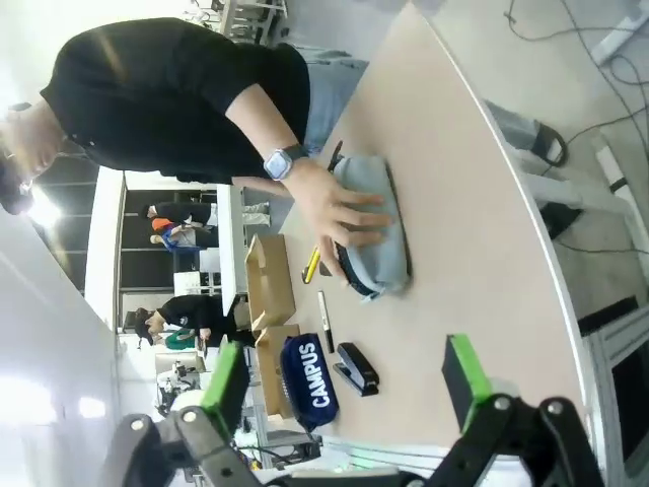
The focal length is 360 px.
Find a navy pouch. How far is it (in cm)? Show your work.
Position in the image: (305, 374)
Endpoints: (285, 389), (328, 376)
Size in pixels = sqrt((328 - 285)^2 + (389 - 376)^2) = 45 px
Real size: about 9.8 cm
Depth = focal length * real size / size in pixels = 360 * 9.8 / 45 = 78.4 cm
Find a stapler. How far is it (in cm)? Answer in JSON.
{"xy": [355, 369], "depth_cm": 59.2}
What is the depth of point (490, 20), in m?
1.157
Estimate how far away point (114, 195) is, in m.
5.280
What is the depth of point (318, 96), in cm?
74.5
